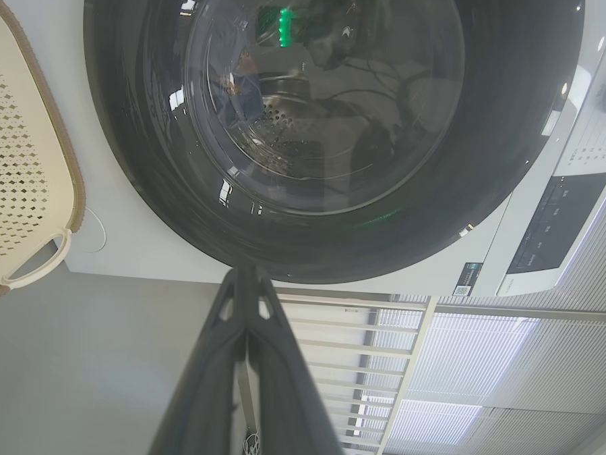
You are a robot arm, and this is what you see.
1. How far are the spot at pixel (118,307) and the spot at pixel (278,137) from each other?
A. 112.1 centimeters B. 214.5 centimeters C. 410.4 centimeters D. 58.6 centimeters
D
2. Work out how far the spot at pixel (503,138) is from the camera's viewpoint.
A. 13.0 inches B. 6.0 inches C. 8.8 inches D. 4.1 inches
A
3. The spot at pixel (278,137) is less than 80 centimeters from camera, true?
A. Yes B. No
A
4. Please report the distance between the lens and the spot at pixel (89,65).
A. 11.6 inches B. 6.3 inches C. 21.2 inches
A
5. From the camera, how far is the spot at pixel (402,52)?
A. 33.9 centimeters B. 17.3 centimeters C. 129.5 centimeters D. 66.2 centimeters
A
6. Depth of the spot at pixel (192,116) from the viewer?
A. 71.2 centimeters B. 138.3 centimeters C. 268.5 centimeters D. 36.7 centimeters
D
